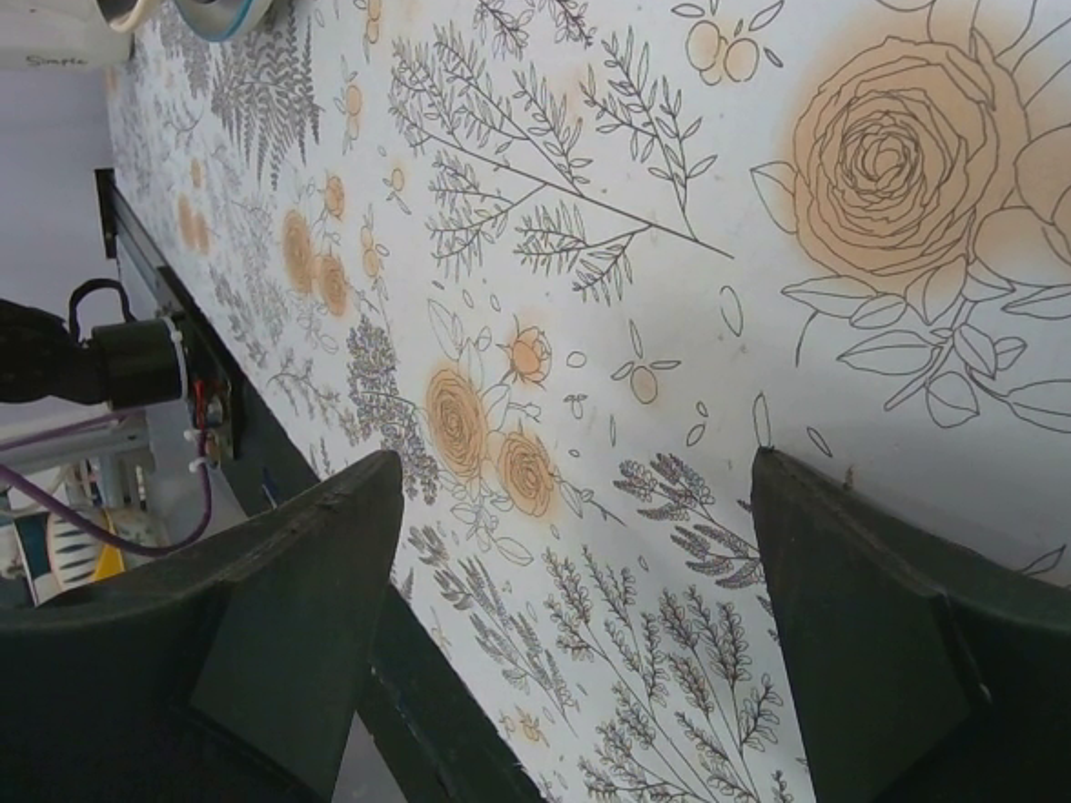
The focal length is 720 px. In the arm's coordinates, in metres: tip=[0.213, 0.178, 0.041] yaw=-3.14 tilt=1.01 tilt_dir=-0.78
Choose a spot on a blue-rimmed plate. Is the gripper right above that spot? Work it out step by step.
Blue-rimmed plate: at (237, 2)
Where the gripper would land: (680, 434)
Offset right in the image ~ -0.211 m
Offset up in the image ~ 0.130 m
Image right, in the arm's axes = (cos(yaw), sin(yaw)) = (cos(-3.14), sin(-3.14)) = (-1.000, -0.002)
Image up, in the arm's axes = (-sin(yaw), cos(yaw)) = (0.002, -1.000)
Move = offset right * image right + offset up * image up = -0.211 * (-1.000, -0.002) + 0.130 * (0.002, -1.000) = (0.211, -0.130) m
Target = tip + move = (0.213, 0.178) + (0.211, -0.130) = (0.424, 0.048) m
Length of the move = sqrt(0.211**2 + (-0.130)**2) = 0.248 m
Lined up (within 0.02 m)? 0.248 >= 0.02, so no
